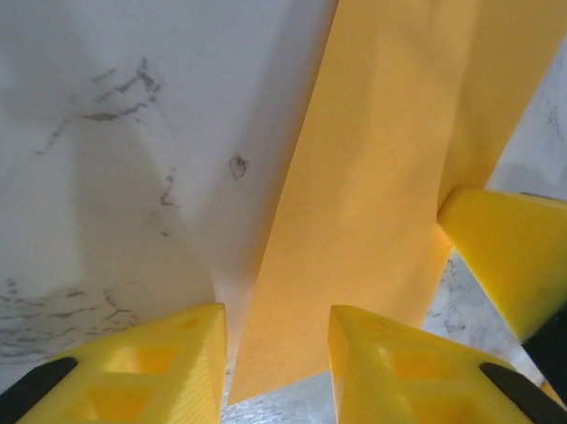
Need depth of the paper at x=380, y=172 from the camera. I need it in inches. 4.1 inches.
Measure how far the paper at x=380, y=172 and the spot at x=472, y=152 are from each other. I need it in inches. 1.8 inches.
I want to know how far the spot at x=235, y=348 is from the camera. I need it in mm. 101 millimetres.
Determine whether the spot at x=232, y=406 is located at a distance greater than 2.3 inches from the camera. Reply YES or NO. YES.
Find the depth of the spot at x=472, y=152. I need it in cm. 13.0 centimetres.
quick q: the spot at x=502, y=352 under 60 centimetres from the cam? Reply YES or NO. YES.
